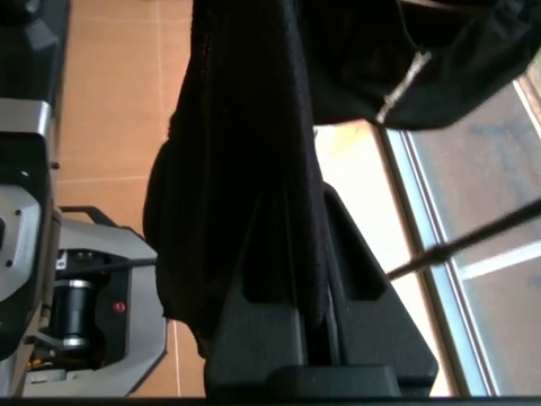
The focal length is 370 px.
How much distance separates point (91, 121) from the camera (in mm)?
1382

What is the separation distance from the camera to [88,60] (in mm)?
1480

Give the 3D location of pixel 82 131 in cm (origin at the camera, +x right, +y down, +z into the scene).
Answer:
(-71.1, -27.1, 136.1)

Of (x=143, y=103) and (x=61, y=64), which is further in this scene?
(x=143, y=103)

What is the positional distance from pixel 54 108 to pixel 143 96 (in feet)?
3.446

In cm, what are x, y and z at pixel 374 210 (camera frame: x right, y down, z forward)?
(40.2, 2.9, 141.5)

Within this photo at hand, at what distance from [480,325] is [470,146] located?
64.3 cm

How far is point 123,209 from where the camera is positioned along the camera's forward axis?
50.20 inches

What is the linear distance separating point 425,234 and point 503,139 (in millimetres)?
424

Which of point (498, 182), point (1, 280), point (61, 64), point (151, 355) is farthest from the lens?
point (498, 182)

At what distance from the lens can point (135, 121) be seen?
1407 millimetres

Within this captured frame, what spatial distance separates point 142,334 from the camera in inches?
36.45

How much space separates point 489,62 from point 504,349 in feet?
3.599

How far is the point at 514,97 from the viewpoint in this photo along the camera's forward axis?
1.077 metres

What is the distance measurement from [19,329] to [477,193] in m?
1.376

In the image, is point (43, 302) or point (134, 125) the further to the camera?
point (134, 125)

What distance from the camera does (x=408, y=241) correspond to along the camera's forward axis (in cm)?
138.5

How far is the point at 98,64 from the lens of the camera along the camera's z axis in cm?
147.8

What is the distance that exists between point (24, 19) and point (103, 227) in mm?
628

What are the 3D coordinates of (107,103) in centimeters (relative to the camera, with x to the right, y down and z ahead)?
(-64.3, -39.2, 141.8)

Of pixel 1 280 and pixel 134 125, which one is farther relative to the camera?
pixel 134 125

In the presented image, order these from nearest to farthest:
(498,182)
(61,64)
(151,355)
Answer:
1. (61,64)
2. (151,355)
3. (498,182)

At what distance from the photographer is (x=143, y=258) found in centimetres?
98.7
